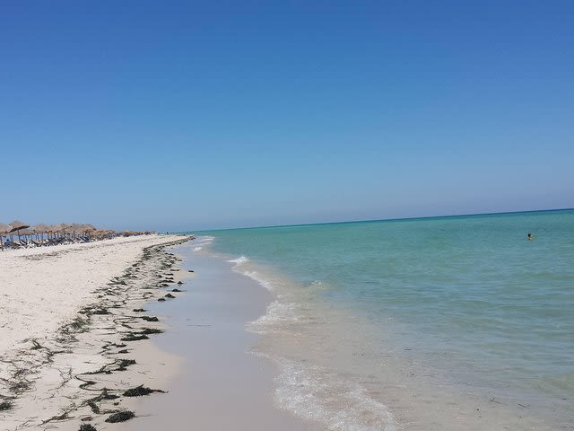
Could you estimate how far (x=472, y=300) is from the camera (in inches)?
514

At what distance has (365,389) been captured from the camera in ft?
21.2

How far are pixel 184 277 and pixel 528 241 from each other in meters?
31.0

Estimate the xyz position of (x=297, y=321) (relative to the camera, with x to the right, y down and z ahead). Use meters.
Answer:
(0.27, 2.82, 11.32)

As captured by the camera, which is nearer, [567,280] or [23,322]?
[23,322]

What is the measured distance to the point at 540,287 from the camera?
1463cm

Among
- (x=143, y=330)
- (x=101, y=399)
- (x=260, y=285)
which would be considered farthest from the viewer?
(x=260, y=285)

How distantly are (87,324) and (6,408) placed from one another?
507cm

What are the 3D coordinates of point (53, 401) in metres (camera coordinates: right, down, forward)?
(-3.08, 2.45, 5.56)

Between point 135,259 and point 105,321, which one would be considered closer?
point 105,321

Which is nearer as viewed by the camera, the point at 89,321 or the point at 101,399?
the point at 101,399

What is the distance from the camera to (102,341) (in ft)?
29.0

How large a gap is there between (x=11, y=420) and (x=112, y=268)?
824 inches

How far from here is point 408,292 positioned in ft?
50.0

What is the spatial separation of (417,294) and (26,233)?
5437cm

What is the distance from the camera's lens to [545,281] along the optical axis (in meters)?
15.8

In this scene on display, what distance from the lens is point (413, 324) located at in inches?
411

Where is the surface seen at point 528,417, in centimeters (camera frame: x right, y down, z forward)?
(302, 252, 539)

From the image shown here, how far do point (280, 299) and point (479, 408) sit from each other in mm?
9734

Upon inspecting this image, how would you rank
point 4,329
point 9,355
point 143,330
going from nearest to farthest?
point 9,355 → point 4,329 → point 143,330

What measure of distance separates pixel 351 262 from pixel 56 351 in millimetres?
21146

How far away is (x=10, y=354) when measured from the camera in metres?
7.10

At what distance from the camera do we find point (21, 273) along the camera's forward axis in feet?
61.2
